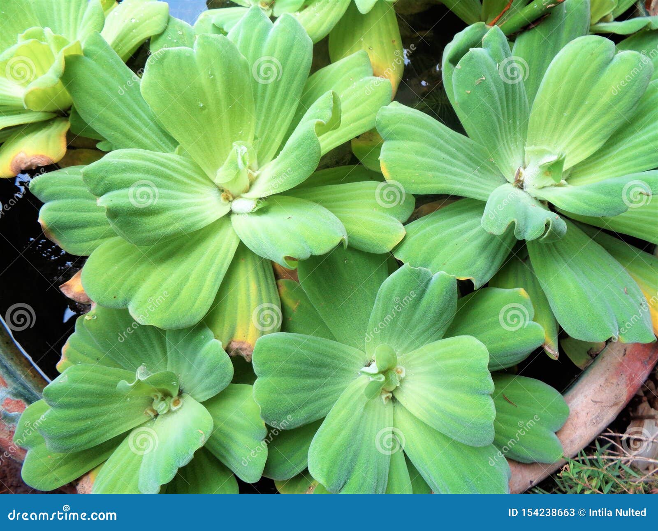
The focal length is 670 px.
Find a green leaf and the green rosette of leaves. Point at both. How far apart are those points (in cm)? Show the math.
Green leaf: pixel (163, 275), depth ≈ 28.1 cm
Green rosette of leaves: pixel (217, 174), depth ≈ 28.9 cm
Gap across the image ≈ 4.9 cm
Depth gap = 28.9 − 28.1 = 0.8 cm
Total distance = √(gap across the image² + depth gap²) = √(4.9² + 0.8²) = 5.0 cm
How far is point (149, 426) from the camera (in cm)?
29.0
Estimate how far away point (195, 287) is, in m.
0.279
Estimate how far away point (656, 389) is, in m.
0.328
